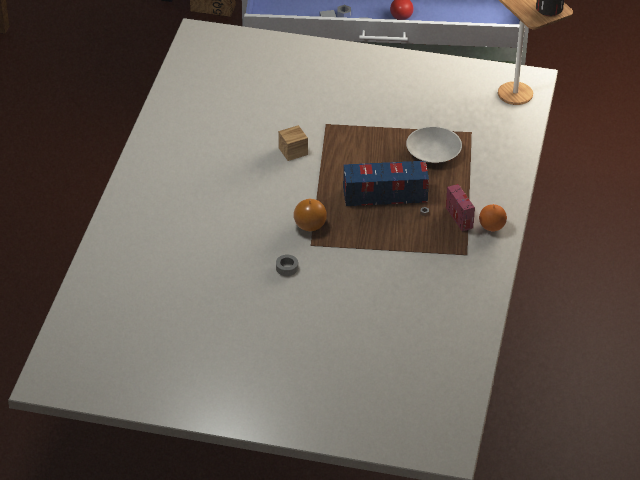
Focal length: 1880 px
The depth of the bowl near (434, 144) is 15.3 ft.
Measured from the camera, the block near (293, 143) is 15.0 ft away.
Measured from the camera, the closer of the surface at (504, 0) and the surface at (99, 104) is the surface at (504, 0).
The straight-line distance between the bowl near (434, 144) and the block near (293, 143) is 1.2 ft.
